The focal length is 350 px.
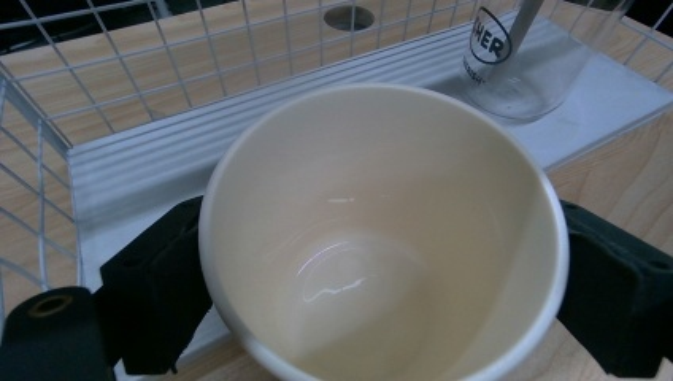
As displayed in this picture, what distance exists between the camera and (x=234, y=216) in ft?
0.28

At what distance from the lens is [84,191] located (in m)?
0.19

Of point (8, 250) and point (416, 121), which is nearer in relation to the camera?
point (416, 121)

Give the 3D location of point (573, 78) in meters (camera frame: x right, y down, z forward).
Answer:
(0.141, -0.067, 0.203)

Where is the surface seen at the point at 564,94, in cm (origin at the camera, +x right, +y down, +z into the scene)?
(14.1, -6.0, 21.2)

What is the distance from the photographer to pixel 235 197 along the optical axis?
87 mm

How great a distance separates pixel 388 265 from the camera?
12.9cm

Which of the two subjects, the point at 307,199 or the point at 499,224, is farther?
the point at 307,199

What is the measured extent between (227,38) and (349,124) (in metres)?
0.26

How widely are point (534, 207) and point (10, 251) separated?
9.89 inches

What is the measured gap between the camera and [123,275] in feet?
0.20

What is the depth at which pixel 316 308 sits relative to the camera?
119 mm

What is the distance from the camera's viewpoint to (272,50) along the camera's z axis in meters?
0.30

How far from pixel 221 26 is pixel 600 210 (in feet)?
1.12

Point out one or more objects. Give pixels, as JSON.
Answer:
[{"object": "clear jar", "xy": [527, 67]}]

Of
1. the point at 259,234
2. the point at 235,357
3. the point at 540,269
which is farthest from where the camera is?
the point at 235,357

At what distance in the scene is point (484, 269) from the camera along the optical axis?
95 mm

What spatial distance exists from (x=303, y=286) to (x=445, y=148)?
0.07 m
